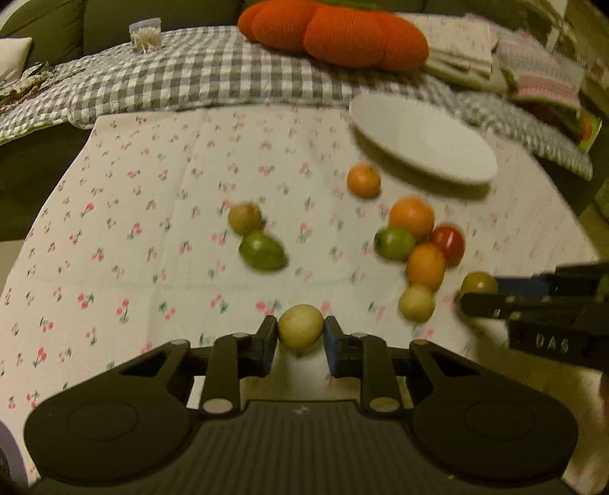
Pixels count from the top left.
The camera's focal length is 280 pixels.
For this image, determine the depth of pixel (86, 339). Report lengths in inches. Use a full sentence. Seen from the camera, pixel (86, 339) lies at a depth of 6.3 in.
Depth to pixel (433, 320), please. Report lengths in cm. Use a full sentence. Along the camera's viewing axis, pixel (433, 320) is 19.9 cm out.
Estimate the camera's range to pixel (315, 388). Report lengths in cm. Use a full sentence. The depth of pixel (315, 388) is 16.4 cm.
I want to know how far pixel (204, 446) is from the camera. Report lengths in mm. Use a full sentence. From the lens, pixel (204, 446) is about 46 mm away.
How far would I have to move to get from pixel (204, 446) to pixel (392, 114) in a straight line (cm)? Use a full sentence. distance from pixel (204, 446) to pixel (392, 114) is roughly 43.2 cm
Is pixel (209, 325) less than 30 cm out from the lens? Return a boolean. True
